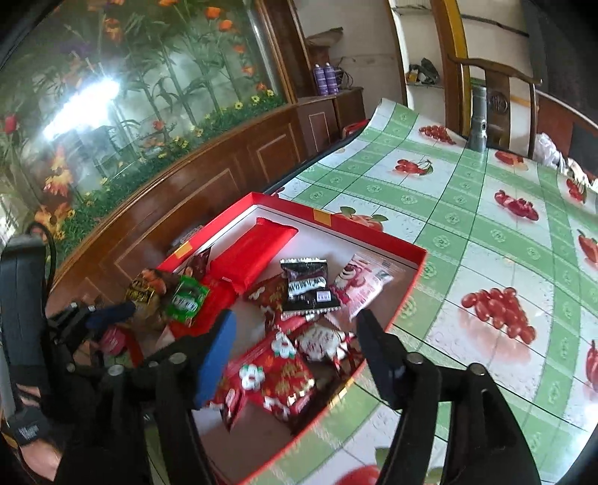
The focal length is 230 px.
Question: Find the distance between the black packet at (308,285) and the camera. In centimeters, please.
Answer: 18.9 centimeters

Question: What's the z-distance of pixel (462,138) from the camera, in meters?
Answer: 0.384 meters

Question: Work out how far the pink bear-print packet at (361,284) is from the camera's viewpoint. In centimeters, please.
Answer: 18.2 centimeters

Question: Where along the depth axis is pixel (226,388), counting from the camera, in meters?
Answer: 0.139 meters

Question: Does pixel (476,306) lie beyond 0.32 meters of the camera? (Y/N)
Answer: N

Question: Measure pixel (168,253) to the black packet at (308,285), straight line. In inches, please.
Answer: 36.2 inches

